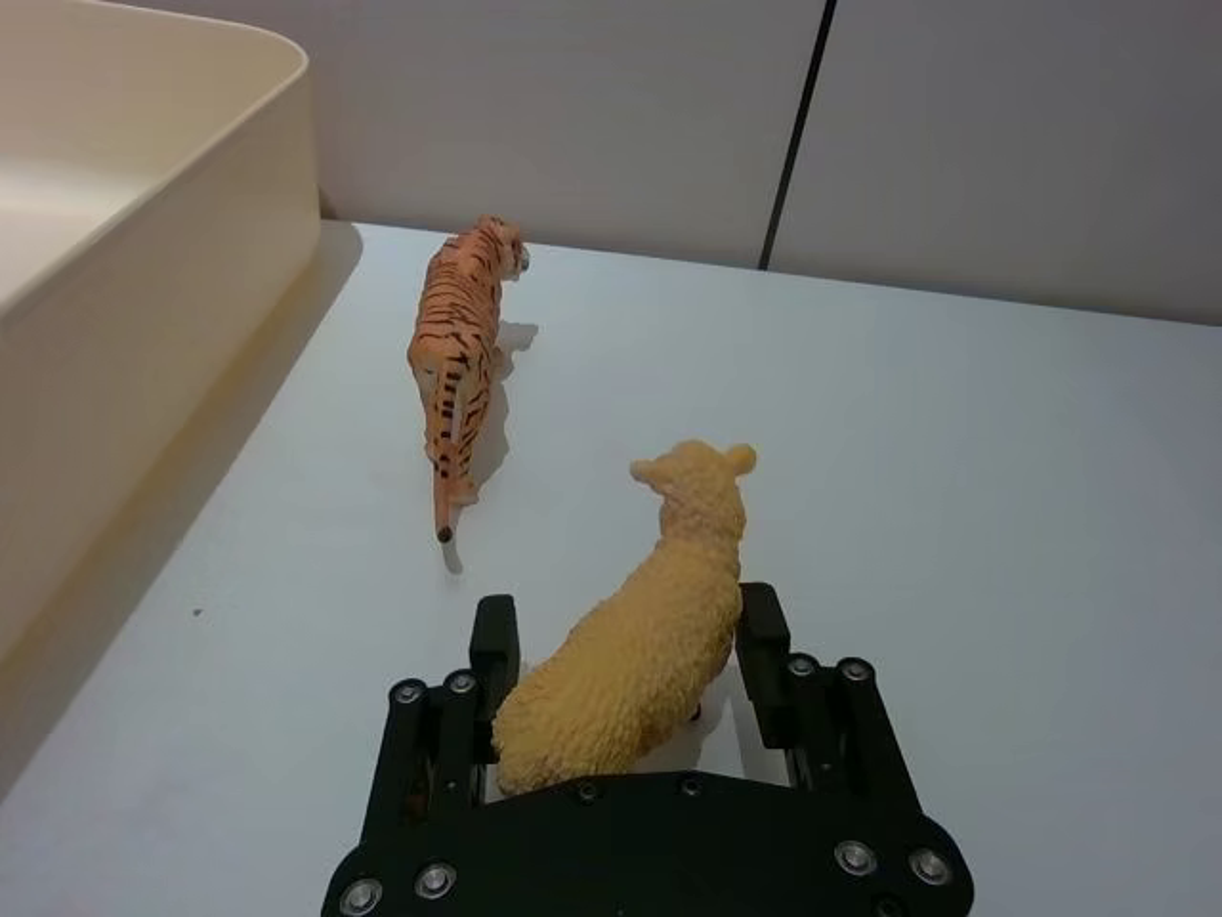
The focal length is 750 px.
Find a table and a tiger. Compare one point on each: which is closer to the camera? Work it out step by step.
Table: pixel (917, 440), depth ≈ 28.7 cm
Tiger: pixel (461, 344), depth ≈ 21.2 cm
Depths: 21.2 < 28.7
Answer: tiger
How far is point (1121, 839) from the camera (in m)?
0.18
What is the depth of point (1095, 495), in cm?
27.3
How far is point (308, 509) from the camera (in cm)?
22.5
